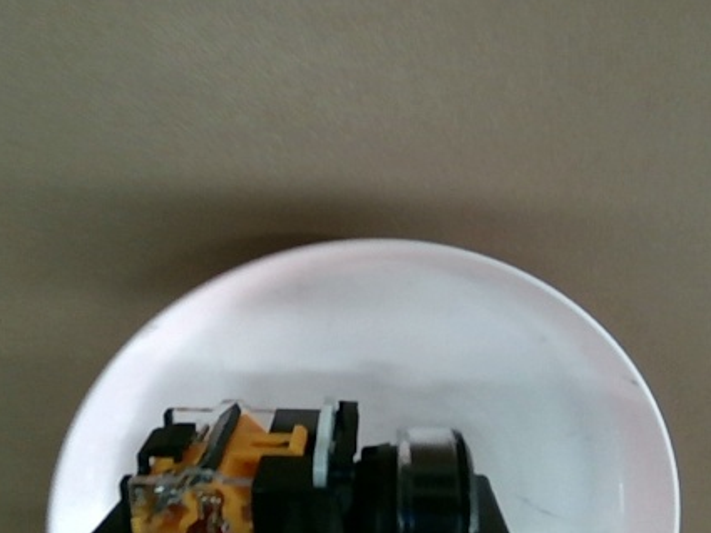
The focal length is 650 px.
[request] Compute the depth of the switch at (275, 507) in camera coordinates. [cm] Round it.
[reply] 12 cm
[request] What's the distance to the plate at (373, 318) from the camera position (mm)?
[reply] 191 mm
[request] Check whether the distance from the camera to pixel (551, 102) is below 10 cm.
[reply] no
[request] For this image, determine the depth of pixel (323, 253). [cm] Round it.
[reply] 18 cm
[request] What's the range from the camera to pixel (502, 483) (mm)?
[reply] 205 mm
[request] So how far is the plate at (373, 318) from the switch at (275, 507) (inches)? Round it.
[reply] 3 in
